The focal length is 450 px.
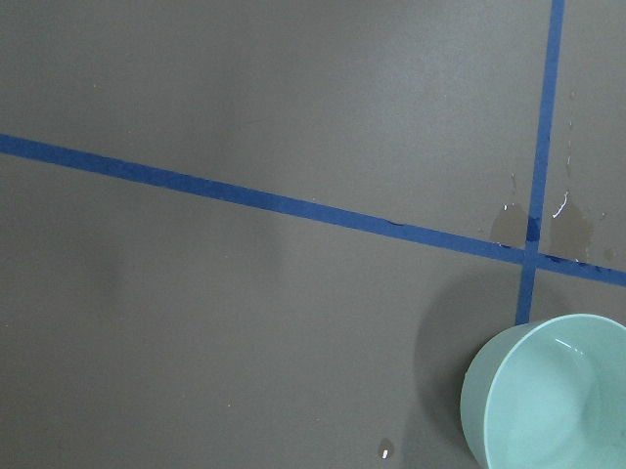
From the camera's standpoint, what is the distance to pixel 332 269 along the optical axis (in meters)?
0.270

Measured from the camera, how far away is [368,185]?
0.909ft

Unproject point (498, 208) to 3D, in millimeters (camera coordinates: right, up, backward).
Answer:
(120, 18, -293)

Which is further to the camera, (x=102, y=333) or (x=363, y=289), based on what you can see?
(x=363, y=289)

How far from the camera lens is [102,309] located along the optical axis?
0.798 ft

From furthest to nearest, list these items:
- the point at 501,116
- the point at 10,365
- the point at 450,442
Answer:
the point at 501,116, the point at 450,442, the point at 10,365

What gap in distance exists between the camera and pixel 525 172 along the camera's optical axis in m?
0.299

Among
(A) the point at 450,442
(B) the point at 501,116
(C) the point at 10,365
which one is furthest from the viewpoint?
(B) the point at 501,116

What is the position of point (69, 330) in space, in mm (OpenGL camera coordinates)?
(-128, -50, -239)

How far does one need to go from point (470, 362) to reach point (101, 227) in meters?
0.232

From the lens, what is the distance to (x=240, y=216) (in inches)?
10.27

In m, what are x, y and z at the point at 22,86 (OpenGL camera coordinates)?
(-0.156, 0.081, -0.242)

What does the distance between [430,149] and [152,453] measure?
240 mm

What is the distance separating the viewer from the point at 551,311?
297 millimetres

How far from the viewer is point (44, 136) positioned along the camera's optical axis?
24.3 cm

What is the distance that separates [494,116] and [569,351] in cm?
15.8

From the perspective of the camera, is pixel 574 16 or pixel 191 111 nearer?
pixel 191 111

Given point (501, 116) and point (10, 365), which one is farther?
point (501, 116)

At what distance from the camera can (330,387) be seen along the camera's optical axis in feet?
0.870

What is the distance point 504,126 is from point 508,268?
3.66 inches

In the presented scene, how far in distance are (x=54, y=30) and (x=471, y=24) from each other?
25.2 cm

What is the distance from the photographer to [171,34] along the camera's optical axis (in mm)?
259

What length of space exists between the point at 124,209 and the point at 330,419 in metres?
0.167
